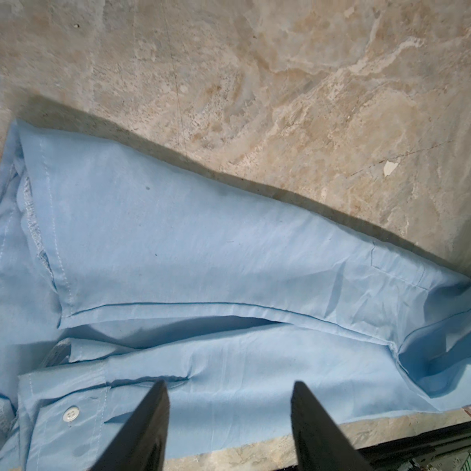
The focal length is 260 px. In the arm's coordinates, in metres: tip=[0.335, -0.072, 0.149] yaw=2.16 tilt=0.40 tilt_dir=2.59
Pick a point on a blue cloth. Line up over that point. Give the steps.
Blue cloth: at (154, 273)
Going straight down, the gripper lands at: (166, 260)
Offset right in the image ≈ -0.009 m
Offset up in the image ≈ -0.010 m
Image right, in the arm's axes = (cos(yaw), sin(yaw)) = (cos(2.16), sin(2.16)) = (-0.556, 0.831)
Image up, in the arm's axes = (-sin(yaw), cos(yaw)) = (-0.831, -0.556)
Move = offset right * image right + offset up * image up = -0.009 * (-0.556, 0.831) + (-0.010) * (-0.831, -0.556) = (0.013, -0.002) m
New position = tip + move = (0.335, -0.072) + (0.013, -0.002) = (0.348, -0.074) m
Length of the move = sqrt(0.013^2 + (-0.002)^2) = 0.013 m
Lined up before the move (within 0.02 m)? 0.013 < 0.02, so yes
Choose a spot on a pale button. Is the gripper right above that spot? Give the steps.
Pale button: at (70, 414)
Going straight down, the gripper lands at: (166, 260)
Offset right in the image ≈ -0.083 m
Offset up in the image ≈ -0.108 m
Image right, in the arm's axes = (cos(yaw), sin(yaw)) = (cos(2.16), sin(2.16)) = (-0.556, 0.831)
Image up, in the arm's axes = (-sin(yaw), cos(yaw)) = (-0.831, -0.556)
Move = offset right * image right + offset up * image up = -0.083 * (-0.556, 0.831) + (-0.108) * (-0.831, -0.556) = (0.136, -0.009) m
New position = tip + move = (0.335, -0.072) + (0.136, -0.009) = (0.471, -0.081) m
Length of the move = sqrt(0.136^2 + (-0.009)^2) = 0.136 m
Lined up (within 0.02 m)? 0.136 >= 0.02, so no
